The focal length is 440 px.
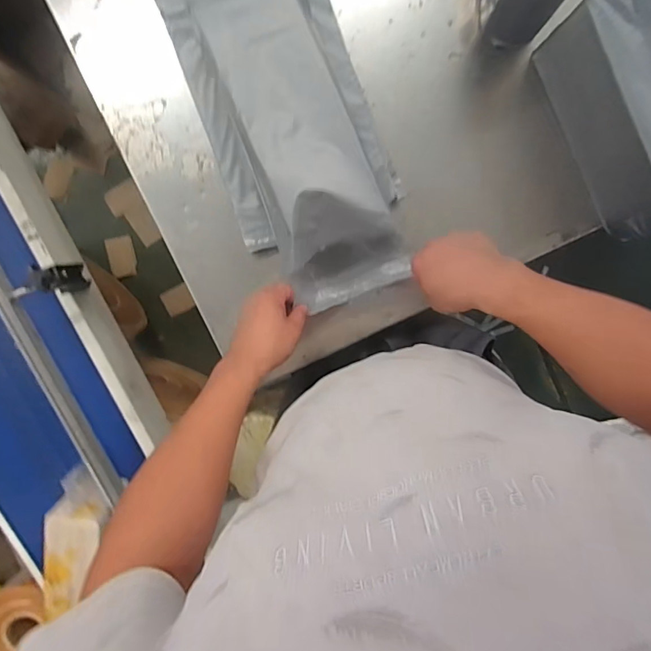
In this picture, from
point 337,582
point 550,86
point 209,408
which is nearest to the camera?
point 337,582

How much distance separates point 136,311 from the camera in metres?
1.320

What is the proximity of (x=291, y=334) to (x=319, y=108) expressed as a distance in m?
0.282

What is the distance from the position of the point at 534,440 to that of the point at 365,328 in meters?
0.413

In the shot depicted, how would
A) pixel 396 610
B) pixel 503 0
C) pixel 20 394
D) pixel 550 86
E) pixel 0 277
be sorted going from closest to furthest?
pixel 396 610, pixel 503 0, pixel 550 86, pixel 0 277, pixel 20 394

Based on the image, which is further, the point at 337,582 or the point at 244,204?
the point at 244,204

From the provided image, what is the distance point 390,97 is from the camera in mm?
636

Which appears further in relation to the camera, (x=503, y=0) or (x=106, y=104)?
(x=106, y=104)

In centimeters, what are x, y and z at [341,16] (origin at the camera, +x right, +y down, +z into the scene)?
(2.3, -44.7, 62.6)

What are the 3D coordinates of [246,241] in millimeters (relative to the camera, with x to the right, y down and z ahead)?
(-112, -121, 633)

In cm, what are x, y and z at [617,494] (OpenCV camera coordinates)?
(14.7, 8.4, 21.9)

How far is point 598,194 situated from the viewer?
0.618 metres

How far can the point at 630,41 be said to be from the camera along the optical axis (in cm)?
50.2

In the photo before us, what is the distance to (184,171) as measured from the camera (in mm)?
646

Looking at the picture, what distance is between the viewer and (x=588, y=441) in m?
0.256

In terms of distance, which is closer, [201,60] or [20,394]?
[201,60]

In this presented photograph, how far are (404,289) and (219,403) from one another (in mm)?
311

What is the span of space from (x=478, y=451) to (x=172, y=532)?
30.4 cm

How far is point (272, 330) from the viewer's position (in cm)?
54.1

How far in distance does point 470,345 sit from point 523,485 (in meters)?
0.416

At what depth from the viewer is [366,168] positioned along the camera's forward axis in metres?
0.552

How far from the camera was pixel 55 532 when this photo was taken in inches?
30.47

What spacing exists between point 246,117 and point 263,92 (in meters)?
0.037
